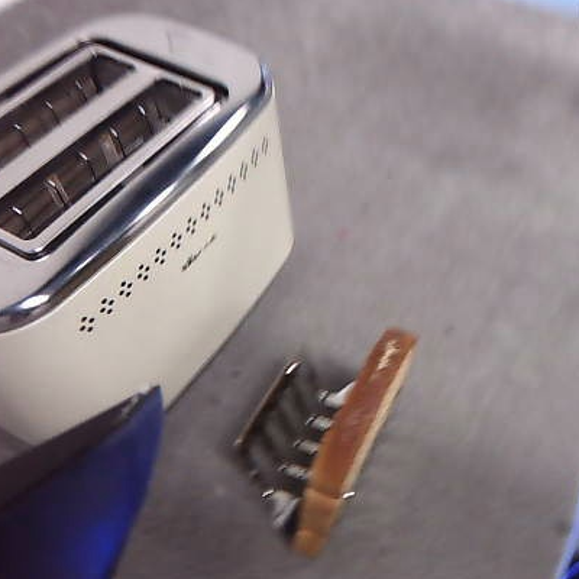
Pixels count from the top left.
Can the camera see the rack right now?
Yep.
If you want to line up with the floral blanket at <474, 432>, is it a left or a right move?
No floral blanket visible.
